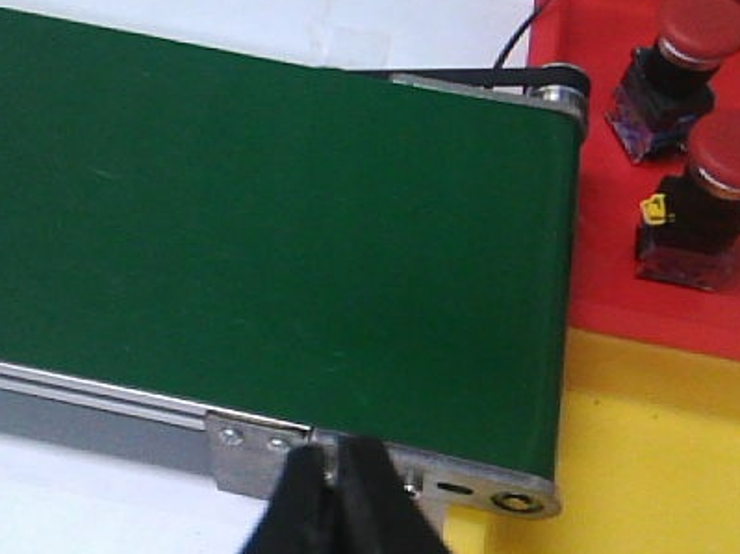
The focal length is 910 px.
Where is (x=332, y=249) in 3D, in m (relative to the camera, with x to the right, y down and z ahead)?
(-0.013, -0.010, 0.321)

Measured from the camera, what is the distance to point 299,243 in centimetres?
32.1

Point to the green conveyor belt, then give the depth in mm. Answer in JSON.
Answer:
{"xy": [132, 197], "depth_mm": 325}

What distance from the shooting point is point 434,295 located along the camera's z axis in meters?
0.314

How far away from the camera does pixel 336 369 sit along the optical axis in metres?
0.297

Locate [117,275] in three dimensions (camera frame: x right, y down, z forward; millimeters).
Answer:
(-86, -1, 308)

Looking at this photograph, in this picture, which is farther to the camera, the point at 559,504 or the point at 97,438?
the point at 97,438

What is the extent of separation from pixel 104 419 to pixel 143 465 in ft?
0.083

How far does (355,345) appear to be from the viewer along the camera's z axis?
0.302 meters

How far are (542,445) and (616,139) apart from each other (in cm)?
20.7

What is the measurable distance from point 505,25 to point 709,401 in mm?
221

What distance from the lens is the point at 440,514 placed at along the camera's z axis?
0.332 m

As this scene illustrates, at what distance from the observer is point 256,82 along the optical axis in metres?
0.356

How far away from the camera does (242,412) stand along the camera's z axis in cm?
28.7

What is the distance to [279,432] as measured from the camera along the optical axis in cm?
28.8

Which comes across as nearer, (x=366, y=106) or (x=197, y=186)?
(x=197, y=186)

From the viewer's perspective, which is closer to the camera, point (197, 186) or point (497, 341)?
point (497, 341)

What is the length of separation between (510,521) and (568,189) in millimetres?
125
